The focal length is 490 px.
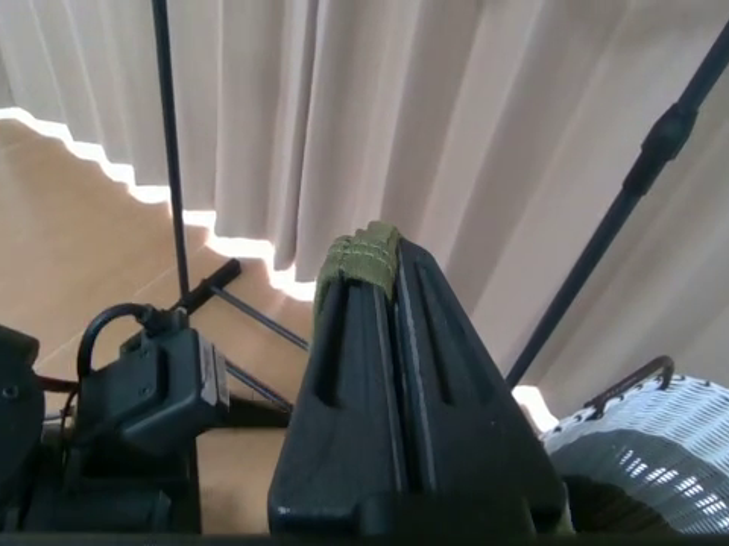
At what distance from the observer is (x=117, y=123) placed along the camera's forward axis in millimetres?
1259

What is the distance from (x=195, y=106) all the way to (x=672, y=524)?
1234mm

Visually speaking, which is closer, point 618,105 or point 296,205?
point 618,105

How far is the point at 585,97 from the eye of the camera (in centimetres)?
73.2

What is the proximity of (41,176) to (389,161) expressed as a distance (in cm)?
112.9

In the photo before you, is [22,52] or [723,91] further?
[22,52]

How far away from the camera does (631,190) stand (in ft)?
1.701

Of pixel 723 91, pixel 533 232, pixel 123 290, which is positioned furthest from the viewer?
pixel 123 290

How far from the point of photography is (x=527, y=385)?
1167 mm

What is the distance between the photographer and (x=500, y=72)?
775 mm

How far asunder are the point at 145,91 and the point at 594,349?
1.165 metres

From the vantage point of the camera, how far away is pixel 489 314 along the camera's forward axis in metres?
1.093

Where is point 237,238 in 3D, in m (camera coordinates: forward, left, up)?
(1.298, 0.335, 0.090)

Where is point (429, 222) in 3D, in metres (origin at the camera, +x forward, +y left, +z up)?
(1.007, -0.132, 0.103)

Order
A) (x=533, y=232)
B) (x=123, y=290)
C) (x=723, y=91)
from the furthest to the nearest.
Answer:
(x=123, y=290) > (x=533, y=232) > (x=723, y=91)

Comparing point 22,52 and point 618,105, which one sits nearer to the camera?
point 618,105

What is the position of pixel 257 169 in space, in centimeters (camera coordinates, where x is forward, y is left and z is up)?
(111.3, 24.2, 23.6)

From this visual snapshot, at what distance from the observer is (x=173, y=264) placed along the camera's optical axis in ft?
4.143

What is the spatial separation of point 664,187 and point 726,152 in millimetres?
88

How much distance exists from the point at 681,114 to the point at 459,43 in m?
0.384

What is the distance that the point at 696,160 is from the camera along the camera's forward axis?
2.395 ft

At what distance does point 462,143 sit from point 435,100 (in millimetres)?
94

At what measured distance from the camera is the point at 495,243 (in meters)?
0.958
